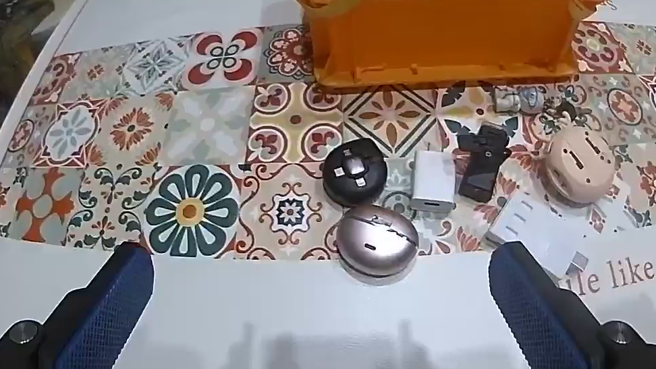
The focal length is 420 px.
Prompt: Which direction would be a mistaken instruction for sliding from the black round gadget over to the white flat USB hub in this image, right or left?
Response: Left

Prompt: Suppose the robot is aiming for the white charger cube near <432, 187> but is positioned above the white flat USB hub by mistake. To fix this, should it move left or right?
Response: Left

